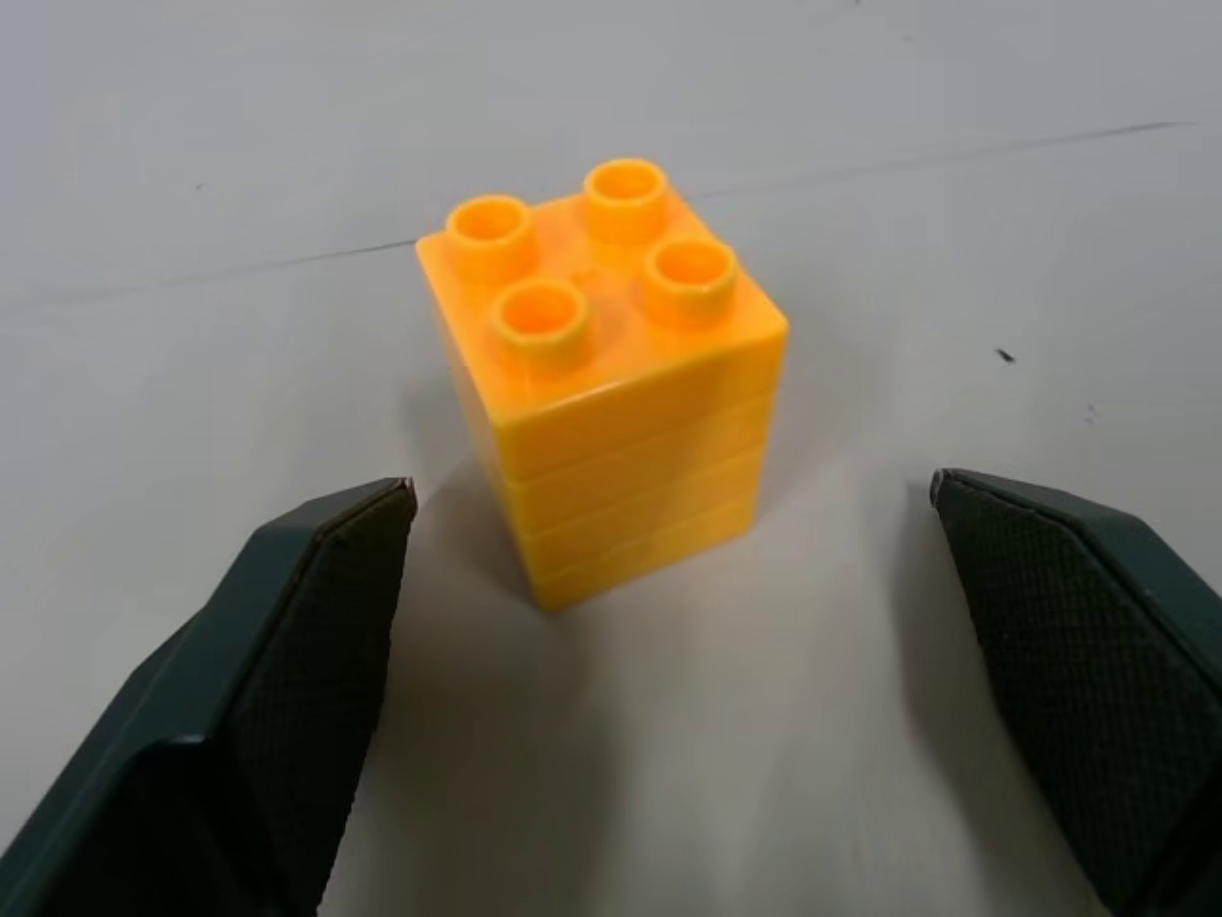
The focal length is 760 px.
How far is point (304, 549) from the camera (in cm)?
7.1
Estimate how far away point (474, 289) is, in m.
0.09
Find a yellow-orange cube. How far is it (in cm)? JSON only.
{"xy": [606, 381], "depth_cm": 7.8}
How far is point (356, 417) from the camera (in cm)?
12.4
